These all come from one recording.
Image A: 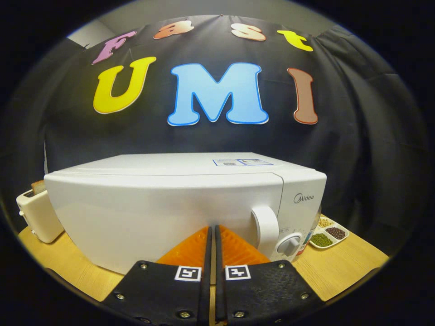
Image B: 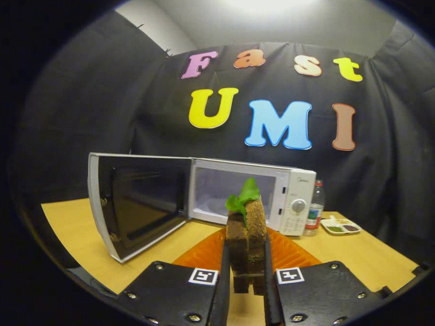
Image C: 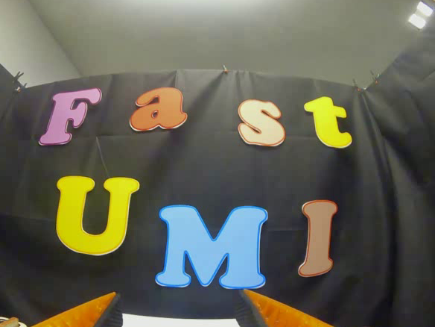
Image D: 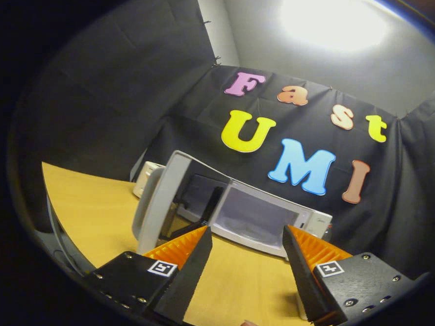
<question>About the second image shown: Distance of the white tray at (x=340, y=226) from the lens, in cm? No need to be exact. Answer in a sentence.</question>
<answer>The scene depth at the white tray at (x=340, y=226) is 41 centimetres.</answer>
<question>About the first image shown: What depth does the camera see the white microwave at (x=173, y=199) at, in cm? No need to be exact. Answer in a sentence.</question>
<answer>The image puts the white microwave at (x=173, y=199) at a depth of 13 centimetres.</answer>
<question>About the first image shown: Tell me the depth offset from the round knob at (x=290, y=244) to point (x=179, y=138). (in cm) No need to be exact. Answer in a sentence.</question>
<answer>Measured from the camera, point (x=179, y=138) sits behind the round knob at (x=290, y=244) by 33 centimetres.</answer>
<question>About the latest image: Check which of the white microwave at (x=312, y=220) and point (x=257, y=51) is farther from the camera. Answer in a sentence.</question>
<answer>Of the white microwave at (x=312, y=220) and point (x=257, y=51), the more remote from the camera is point (x=257, y=51).</answer>
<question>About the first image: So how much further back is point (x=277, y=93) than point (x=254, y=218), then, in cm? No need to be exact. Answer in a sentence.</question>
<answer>Compared with point (x=254, y=218), point (x=277, y=93) is farther from the lens by 33 centimetres.</answer>
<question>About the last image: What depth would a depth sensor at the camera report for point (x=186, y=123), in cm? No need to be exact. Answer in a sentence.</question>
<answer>The range from the camera to point (x=186, y=123) is 109 centimetres.</answer>
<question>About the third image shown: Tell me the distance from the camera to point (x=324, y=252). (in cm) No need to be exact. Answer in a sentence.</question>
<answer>The range from the camera to point (x=324, y=252) is 72 centimetres.</answer>
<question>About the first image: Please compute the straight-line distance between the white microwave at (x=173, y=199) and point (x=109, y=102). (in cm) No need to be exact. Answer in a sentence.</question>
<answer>In the real scene, the white microwave at (x=173, y=199) and point (x=109, y=102) are separated by 60 centimetres, point to point.</answer>
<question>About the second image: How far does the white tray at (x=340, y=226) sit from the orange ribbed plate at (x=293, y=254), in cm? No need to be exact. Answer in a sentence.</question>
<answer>The white tray at (x=340, y=226) lies at a distance from the orange ribbed plate at (x=293, y=254) of about 55 centimetres.</answer>
